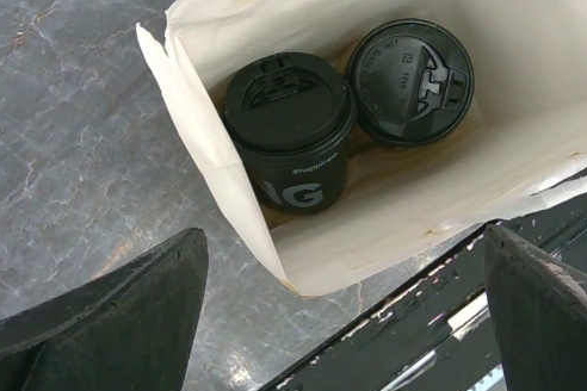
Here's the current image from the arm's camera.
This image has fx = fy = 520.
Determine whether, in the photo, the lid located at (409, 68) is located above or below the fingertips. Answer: Above.
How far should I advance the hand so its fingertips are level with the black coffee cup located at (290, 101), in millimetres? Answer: 165 millimetres.
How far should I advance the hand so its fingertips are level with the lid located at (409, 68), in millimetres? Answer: 197 millimetres.
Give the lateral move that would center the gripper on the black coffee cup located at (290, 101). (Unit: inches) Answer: Left: 1.4 inches.
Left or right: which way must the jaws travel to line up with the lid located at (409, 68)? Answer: Right.
